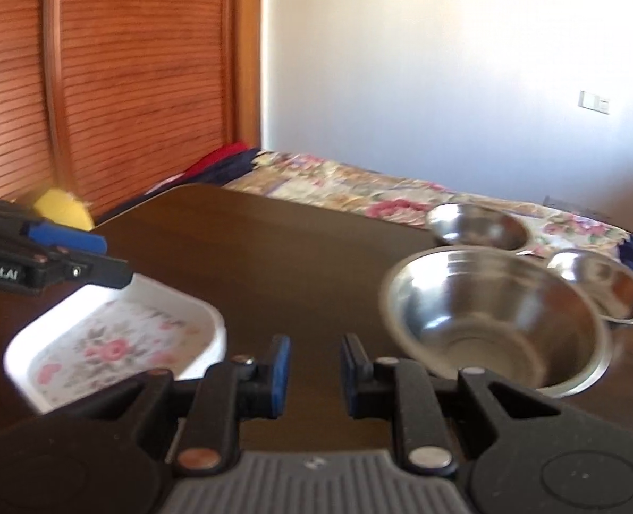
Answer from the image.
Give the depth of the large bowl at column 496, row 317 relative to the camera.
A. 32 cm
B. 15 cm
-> A
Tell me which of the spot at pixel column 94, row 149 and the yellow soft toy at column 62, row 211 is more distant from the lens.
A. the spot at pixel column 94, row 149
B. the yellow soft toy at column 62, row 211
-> A
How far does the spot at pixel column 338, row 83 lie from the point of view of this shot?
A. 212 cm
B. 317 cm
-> A
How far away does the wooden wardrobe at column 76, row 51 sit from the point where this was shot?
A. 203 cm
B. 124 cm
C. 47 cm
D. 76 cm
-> D
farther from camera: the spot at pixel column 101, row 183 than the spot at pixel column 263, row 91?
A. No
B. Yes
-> A
